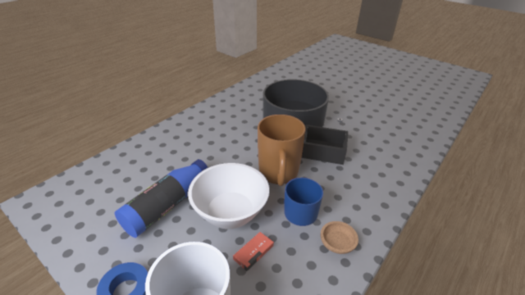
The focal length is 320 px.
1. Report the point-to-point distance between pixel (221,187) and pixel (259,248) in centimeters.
Approximately 13 cm
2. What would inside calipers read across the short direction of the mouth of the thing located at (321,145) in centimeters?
Approximately 5 cm
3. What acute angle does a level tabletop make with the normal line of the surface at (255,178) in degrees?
Approximately 23 deg
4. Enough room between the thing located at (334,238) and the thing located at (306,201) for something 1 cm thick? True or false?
True
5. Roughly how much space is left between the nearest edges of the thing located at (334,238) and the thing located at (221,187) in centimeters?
Approximately 9 cm
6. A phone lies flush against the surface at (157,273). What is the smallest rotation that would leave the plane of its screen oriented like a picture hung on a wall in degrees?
Approximately 1 deg
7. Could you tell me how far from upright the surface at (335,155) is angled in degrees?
Approximately 0 deg
